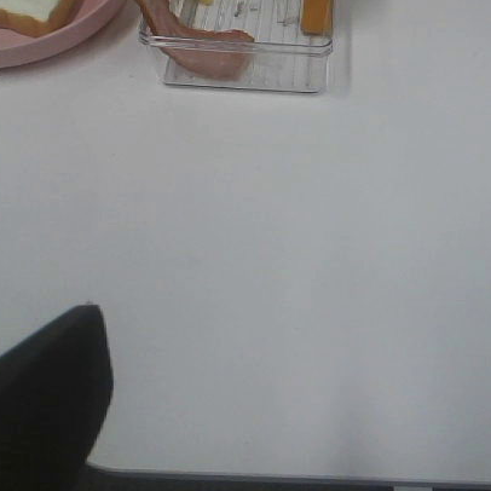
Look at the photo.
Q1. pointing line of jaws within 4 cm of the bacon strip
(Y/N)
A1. N.

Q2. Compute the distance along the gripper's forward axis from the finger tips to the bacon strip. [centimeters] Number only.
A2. 34

